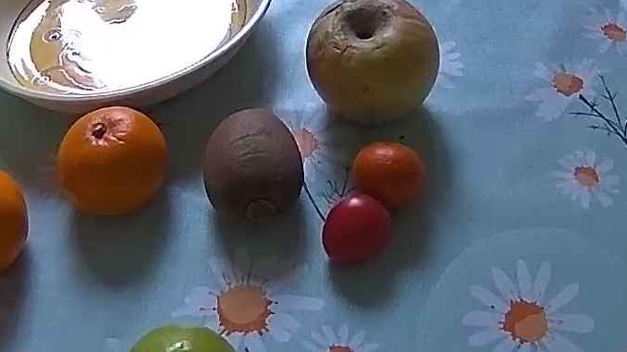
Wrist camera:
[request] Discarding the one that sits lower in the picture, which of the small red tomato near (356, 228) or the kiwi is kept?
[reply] The kiwi
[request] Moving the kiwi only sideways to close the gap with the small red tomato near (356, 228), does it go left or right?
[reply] Right
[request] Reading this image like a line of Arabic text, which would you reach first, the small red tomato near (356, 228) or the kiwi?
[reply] The small red tomato
